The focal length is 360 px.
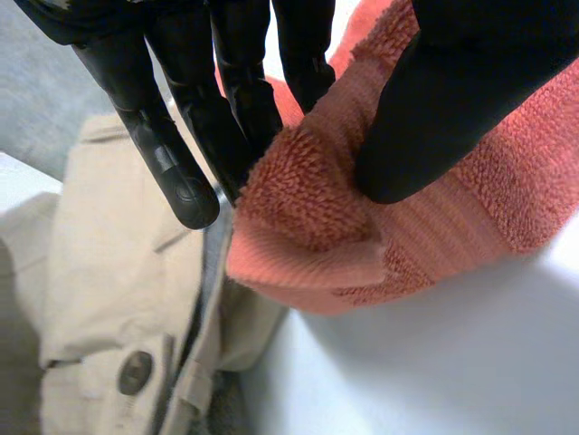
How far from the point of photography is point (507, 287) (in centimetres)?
15.4

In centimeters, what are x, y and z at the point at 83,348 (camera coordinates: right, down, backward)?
(-12.4, 7.7, -21.1)

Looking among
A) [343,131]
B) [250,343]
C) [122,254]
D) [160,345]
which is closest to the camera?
[343,131]

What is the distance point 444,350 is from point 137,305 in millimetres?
162

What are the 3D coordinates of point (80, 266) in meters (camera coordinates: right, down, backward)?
(-0.150, 0.033, -0.253)

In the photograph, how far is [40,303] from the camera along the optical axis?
0.947 ft

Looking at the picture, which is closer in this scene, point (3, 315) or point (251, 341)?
point (251, 341)

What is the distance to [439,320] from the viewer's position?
163 millimetres

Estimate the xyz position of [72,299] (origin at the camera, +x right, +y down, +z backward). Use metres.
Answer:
(-0.151, 0.055, -0.244)

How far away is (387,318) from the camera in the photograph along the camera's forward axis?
17.6cm

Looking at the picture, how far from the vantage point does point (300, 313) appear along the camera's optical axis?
205 millimetres

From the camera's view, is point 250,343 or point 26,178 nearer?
point 250,343

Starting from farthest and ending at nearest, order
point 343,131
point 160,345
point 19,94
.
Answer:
point 19,94 > point 160,345 > point 343,131

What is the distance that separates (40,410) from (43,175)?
21.24 inches

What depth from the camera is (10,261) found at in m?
0.31

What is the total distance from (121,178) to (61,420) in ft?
0.54

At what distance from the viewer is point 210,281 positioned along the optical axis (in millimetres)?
172

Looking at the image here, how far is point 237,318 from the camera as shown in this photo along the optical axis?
0.20 meters

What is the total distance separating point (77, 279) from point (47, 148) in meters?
0.54

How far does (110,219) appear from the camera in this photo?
0.849 feet

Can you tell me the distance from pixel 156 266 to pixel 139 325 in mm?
41

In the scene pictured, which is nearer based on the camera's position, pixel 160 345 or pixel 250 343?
pixel 160 345

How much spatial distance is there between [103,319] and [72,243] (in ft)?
0.28
